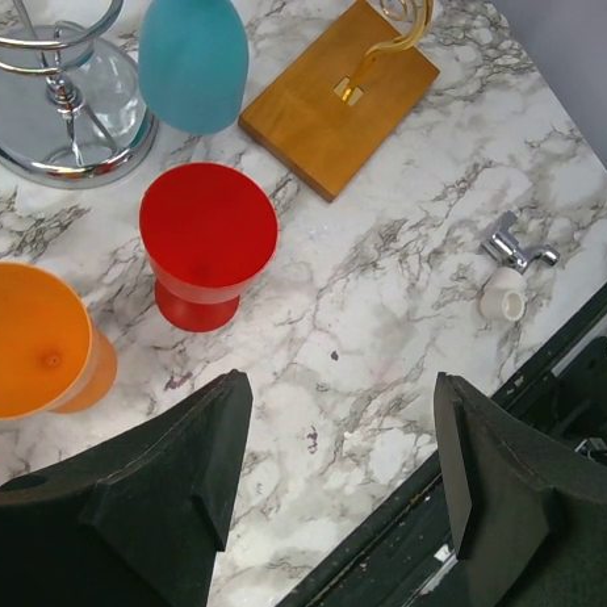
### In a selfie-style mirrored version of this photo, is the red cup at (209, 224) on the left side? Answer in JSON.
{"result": "no"}

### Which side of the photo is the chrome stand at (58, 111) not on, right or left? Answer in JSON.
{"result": "right"}

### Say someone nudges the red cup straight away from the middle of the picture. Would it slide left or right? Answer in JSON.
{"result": "left"}

